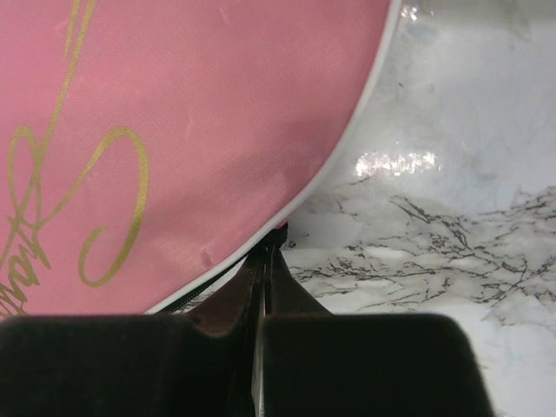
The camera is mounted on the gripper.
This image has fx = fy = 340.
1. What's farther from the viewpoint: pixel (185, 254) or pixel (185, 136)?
pixel (185, 254)
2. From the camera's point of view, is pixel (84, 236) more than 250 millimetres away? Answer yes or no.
no
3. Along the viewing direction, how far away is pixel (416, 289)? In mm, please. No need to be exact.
161
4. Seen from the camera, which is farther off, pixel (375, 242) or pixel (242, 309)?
pixel (375, 242)
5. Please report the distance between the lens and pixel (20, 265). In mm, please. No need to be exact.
171
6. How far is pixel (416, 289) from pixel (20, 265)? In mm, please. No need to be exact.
197
